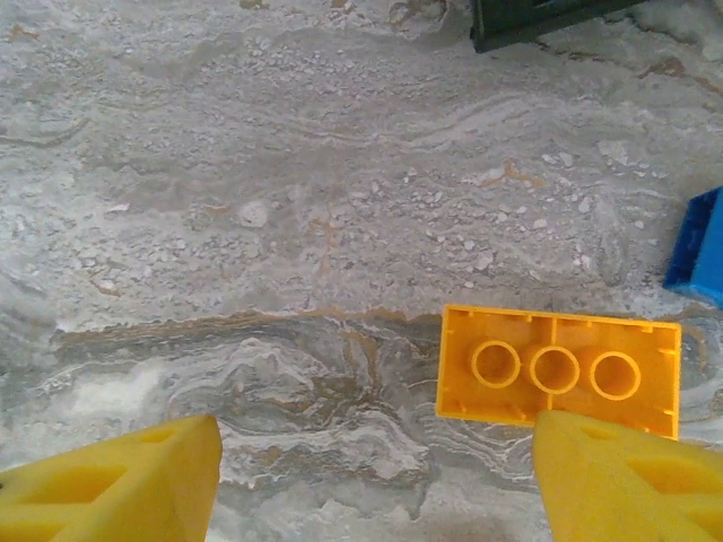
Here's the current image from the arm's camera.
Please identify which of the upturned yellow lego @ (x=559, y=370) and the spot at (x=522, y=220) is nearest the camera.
the upturned yellow lego @ (x=559, y=370)

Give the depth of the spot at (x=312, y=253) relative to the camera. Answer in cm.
15.7 centimeters

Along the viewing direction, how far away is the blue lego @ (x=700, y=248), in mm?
128 millimeters

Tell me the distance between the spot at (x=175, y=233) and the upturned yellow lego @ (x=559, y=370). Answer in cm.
13.8 centimeters

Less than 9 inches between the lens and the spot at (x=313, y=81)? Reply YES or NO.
YES

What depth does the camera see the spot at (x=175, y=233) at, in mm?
163 millimeters

